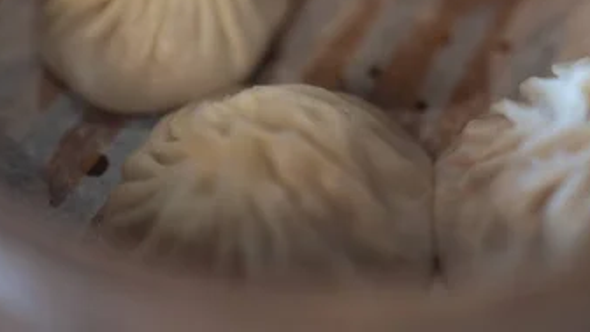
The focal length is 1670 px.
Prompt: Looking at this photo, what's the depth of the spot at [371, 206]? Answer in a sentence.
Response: The camera is 0.274 meters from the spot at [371, 206].

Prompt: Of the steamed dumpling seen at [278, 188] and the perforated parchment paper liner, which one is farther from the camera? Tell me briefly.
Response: The perforated parchment paper liner, by depth.

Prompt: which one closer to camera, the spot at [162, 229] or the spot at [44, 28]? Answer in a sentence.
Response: The spot at [162, 229] is nearer.

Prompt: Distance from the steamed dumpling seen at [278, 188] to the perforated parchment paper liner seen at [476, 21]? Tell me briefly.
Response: About 0.068 meters apart.

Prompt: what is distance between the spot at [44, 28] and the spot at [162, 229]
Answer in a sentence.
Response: I get 0.065 meters.

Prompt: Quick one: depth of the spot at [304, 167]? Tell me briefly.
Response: 0.276 meters or so.

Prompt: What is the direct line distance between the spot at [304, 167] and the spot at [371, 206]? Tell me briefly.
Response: Looks like 0.013 meters.

